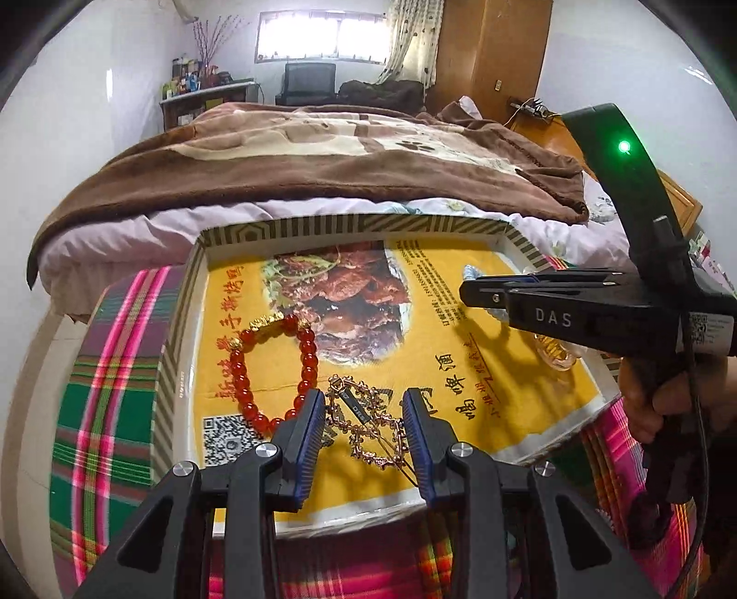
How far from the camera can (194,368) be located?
161mm

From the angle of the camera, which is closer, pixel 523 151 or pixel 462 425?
pixel 462 425

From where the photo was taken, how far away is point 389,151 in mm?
661

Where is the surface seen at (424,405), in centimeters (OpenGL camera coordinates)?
(2.2, -3.1, -10.3)

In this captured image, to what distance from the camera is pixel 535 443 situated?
152 mm

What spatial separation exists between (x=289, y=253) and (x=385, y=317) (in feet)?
0.365

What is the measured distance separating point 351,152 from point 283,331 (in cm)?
63.2

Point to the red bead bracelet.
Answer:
(272, 364)

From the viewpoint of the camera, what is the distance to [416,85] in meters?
1.696

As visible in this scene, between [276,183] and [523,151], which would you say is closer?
[276,183]

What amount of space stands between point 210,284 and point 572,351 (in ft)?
0.971

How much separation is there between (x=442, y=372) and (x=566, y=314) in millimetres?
100

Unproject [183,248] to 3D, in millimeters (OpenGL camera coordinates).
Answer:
(-280, 114, -362)

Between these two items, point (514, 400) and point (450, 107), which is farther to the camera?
point (450, 107)

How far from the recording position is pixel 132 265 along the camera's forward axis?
344mm

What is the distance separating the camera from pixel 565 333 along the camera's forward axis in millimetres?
93

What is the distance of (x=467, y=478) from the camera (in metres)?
0.065

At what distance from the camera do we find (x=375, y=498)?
125 millimetres
